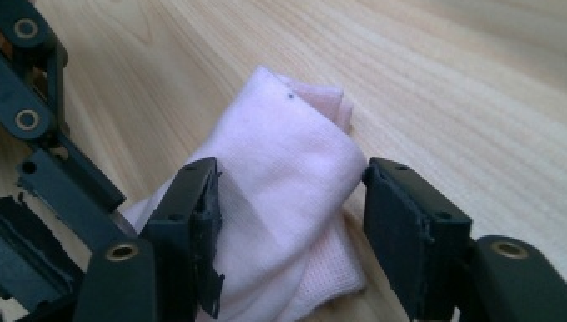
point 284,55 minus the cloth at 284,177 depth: 0.066 metres
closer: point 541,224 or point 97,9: point 541,224
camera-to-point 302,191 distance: 0.086 metres
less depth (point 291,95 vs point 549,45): point 291,95
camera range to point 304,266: 0.091 metres
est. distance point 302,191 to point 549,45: 0.111 metres
